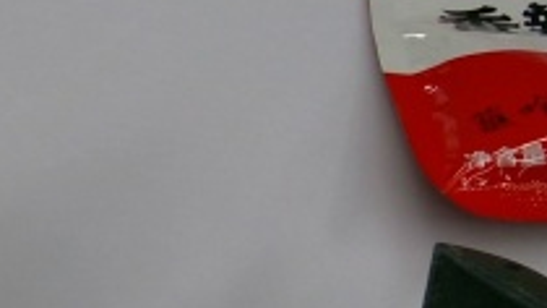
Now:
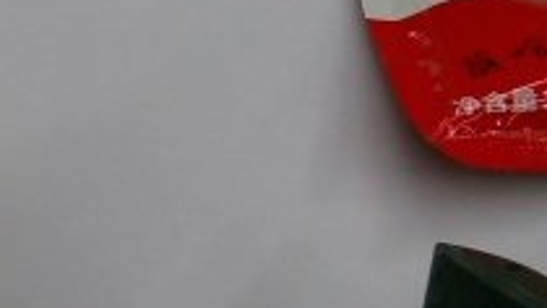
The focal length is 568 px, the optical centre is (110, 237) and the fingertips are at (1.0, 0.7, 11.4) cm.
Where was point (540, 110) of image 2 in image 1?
out of view
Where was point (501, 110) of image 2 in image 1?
[511, 165]
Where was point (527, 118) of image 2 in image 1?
[536, 172]
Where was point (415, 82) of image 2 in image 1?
[429, 135]
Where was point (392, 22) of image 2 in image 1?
[407, 76]
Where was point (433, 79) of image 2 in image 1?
[447, 133]
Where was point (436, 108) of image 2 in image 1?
[449, 160]
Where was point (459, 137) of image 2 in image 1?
[471, 189]
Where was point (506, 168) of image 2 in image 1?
[516, 218]
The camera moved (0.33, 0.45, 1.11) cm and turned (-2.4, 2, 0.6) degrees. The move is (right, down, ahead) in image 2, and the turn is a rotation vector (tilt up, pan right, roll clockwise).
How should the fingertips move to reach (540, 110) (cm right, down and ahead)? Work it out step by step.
Same point in image 1: out of view, so can't triangulate
Estimated depth ≈ 13.1 cm
Right of the camera ≈ 10.1 cm
Down from the camera ≈ -3.0 cm
Offset = (right, down, depth) − fingertips = (10.1, -3.0, 13.1) − (1.0, 0.7, 11.4) = (9.1, -3.7, 1.7) cm
Between the fingers? no
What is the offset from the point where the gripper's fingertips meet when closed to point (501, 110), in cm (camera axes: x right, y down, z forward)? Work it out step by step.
Same point in image 1: (511, 165)
Lens distortion: small
Without the rotation = (511, 165) rotated by (2.4, -2, -0.6) degrees = (483, 139)
Shift in y = 139 − 110 = 29 px
Pixels from centre = 139 − 237 = -98 px
Depth = (focal length × move down − pixels from centre × move ahead) ÷ shift = (568 × 0.45 − (-98) × 1.11) ÷ 29 = (255.6 − (-108.78)) ÷ 29 = 364.38 ÷ 29 = 12.6 cm
Right of the camera = (x − centre x) × depth ÷ focal length = (501 − 110) × 12.6 ÷ 568 = 8.7 cm
Down from the camera = (y − centre y) × depth ÷ focal length = (110 − 237) × 12.6 ÷ 568 = -2.8 cm
Offset = (right, down, depth) − fingertips = (8.7, -2.8, 12.6) − (1.0, 0.7, 11.4) = (7.7, -3.5, 1.2) cm
Between the fingers? no
